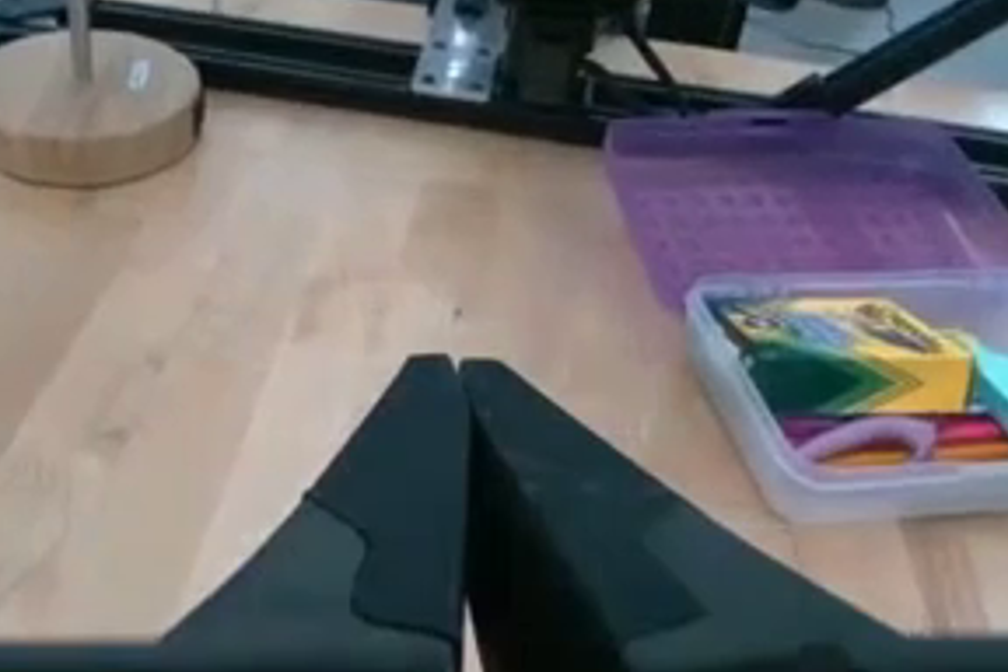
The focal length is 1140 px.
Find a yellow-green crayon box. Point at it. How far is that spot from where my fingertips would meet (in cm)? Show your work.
Where the fingertips would meet: pixel (464, 415), depth ≈ 11.0 cm
Yellow-green crayon box: pixel (845, 358), depth ≈ 49.9 cm
Forward = object depth − fingertip depth = 49.9 − 11.0 = 38.9 cm
Right of the fingertips ≈ 20.4 cm
Down from the fingertips ≈ 4.4 cm
Total distance = √(forward² + right² + down²) = √(38.9² + 20.4² + 4.4²) = 44.1 cm
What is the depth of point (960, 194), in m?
0.649
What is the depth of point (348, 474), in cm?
8.0
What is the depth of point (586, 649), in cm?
6.5
